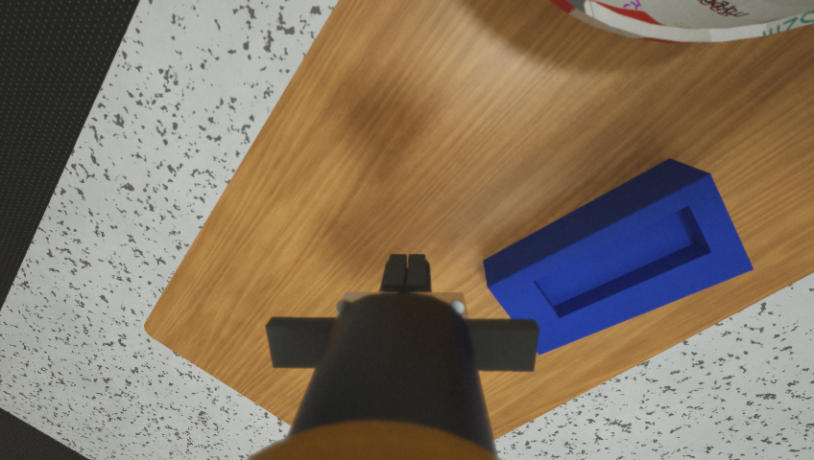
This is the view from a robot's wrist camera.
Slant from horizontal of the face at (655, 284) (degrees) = 0°
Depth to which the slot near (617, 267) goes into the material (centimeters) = 1.2 cm
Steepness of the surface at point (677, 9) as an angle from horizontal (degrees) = 56°
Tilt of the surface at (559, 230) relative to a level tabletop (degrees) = 90°
